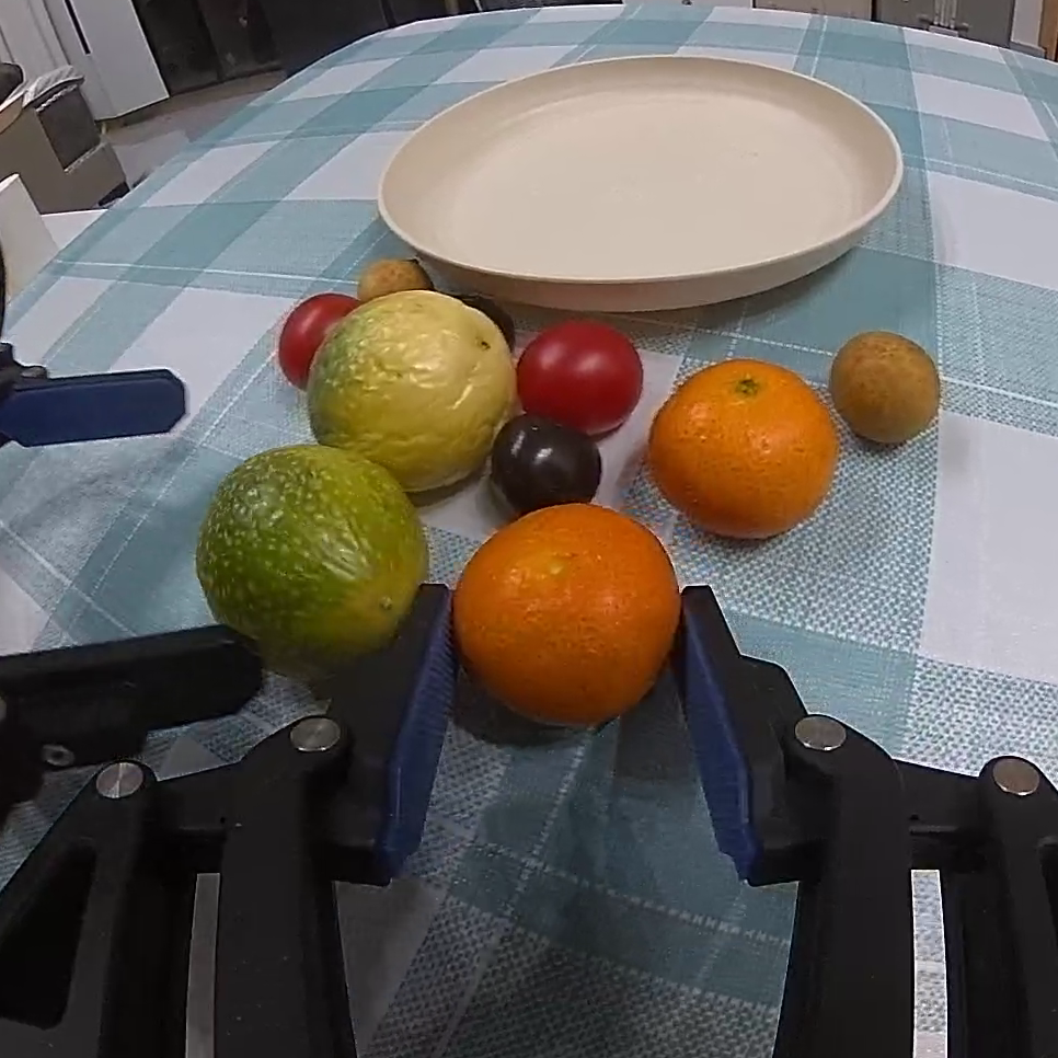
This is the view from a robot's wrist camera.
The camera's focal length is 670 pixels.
**Question:** The orange located at 565,607 or the red tomato located at 577,370: which one is farther away from the camera?
**Answer:** the red tomato

**Question:** To pick up the orange located at 565,607, how wide is it across?
**Answer:** around 0.036 meters

**Question:** Please give distance of the orange located at 565,607 from the green fruit located at 310,543.
**Answer:** around 0.045 meters

